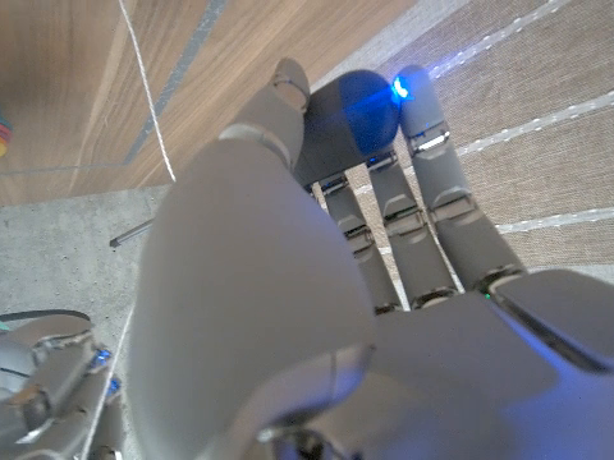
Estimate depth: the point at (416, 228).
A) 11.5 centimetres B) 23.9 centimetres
A

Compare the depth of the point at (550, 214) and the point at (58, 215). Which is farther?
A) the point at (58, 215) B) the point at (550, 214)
A

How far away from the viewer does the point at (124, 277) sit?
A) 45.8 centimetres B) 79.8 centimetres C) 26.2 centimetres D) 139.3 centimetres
B

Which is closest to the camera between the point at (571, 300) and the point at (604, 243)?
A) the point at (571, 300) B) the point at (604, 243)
A

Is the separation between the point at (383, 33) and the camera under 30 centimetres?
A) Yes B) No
B

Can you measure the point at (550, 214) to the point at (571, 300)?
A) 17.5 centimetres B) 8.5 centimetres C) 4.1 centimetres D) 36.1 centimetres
D

